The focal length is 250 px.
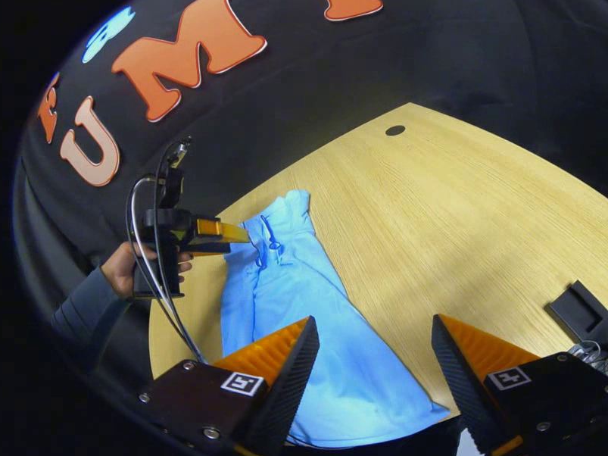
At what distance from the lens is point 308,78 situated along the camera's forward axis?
47.9cm

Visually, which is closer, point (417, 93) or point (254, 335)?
point (254, 335)

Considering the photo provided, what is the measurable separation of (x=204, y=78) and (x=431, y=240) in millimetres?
595

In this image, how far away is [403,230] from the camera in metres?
0.317

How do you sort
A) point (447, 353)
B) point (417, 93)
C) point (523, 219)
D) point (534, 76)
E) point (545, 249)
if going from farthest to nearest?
point (417, 93)
point (534, 76)
point (523, 219)
point (545, 249)
point (447, 353)

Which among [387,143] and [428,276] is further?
[387,143]

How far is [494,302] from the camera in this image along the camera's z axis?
0.183m

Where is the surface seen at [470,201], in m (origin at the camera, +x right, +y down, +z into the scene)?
(0.229, -0.040, 0.277)

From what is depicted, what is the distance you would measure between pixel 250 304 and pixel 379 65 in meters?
0.663

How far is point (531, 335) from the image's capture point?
134 mm

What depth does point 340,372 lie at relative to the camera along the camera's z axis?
232mm

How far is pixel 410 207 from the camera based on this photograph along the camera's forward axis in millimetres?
337

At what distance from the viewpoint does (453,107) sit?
53.4 cm

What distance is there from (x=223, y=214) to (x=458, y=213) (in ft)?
2.060

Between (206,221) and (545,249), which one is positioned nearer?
(545,249)

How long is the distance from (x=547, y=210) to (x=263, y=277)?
0.447 m

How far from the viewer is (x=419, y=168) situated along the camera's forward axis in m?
0.382

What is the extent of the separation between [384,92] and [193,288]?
2.456ft

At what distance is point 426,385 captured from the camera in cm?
17.3

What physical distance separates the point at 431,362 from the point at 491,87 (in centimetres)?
73.1

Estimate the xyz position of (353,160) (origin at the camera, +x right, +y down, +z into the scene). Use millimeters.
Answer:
(108, -174, 519)

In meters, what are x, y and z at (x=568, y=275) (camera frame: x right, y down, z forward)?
(0.272, 0.066, 0.136)

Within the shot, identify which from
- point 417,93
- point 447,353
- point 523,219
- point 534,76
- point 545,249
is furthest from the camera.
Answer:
point 417,93
